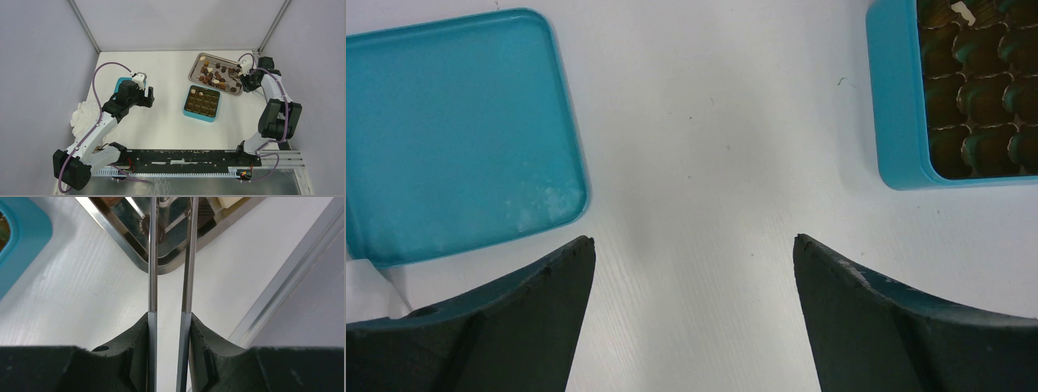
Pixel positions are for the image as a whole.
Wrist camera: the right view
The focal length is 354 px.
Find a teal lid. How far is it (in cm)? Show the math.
Location: (452, 122)
Edges: (434, 22), (472, 248)
Size in pixels = √((472 - 434)² + (248 - 22)²) = 229 px
Physical size ≈ 19.4 cm
Distance = focal length · physical size / size in pixels = 354 · 19.4 / 229 = 30.0 cm
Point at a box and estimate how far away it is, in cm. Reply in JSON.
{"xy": [897, 98], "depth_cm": 29.0}
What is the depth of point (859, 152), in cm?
32.1
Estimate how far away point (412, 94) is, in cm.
29.0
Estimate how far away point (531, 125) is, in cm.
29.7
